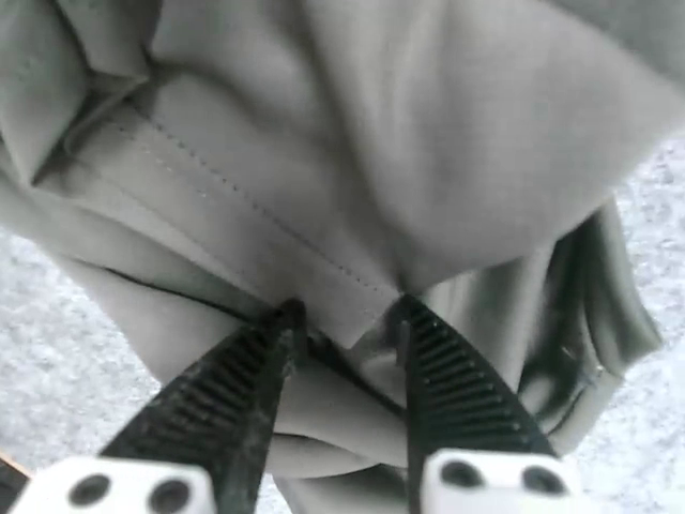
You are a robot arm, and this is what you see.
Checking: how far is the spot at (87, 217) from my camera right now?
0.123 m
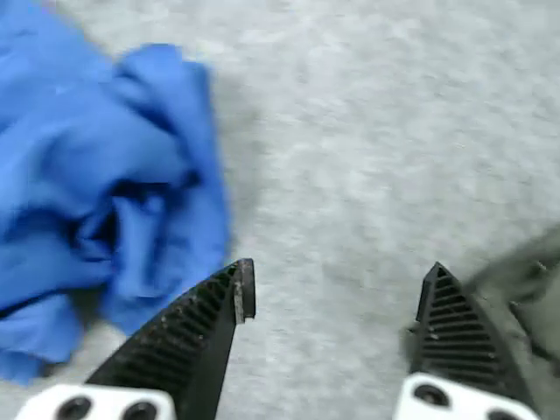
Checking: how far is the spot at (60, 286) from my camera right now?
0.170 m
